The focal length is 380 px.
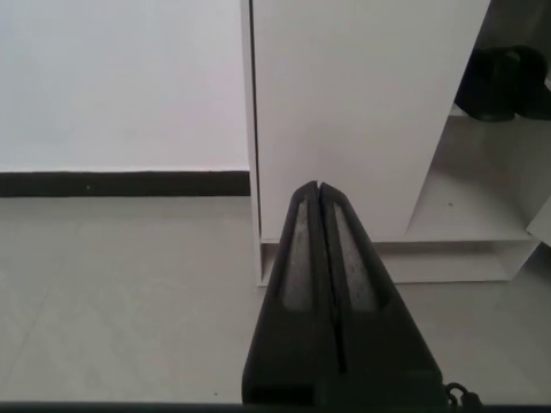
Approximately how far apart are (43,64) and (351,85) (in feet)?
1.865

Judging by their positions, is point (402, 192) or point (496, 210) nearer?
point (402, 192)

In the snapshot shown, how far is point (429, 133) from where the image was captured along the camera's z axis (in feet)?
1.555

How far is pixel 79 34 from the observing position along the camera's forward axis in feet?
2.113

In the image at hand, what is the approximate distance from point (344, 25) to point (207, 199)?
556mm

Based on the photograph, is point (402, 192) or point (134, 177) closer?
point (402, 192)

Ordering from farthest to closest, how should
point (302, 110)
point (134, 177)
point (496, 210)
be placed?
point (134, 177) → point (496, 210) → point (302, 110)

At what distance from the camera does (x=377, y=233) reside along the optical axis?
0.600 m

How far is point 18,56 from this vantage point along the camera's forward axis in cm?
66.8

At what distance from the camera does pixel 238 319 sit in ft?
2.209

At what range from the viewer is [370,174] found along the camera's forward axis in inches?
20.38

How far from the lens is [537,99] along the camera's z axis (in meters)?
0.525

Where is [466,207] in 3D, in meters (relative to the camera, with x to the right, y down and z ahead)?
(0.352, 0.001, 0.680)

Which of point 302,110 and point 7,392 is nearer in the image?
point 302,110

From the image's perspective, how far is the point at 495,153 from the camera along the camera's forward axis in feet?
2.480

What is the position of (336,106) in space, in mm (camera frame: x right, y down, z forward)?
(72, -117, 439)

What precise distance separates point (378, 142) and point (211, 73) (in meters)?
0.361

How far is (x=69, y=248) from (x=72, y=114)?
269mm

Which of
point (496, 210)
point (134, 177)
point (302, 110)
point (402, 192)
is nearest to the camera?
point (302, 110)

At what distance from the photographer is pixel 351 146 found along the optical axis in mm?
481

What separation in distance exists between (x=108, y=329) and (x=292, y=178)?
0.433m

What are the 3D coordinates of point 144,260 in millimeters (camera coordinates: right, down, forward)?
(-261, 109, 758)

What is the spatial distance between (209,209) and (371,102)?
0.498m
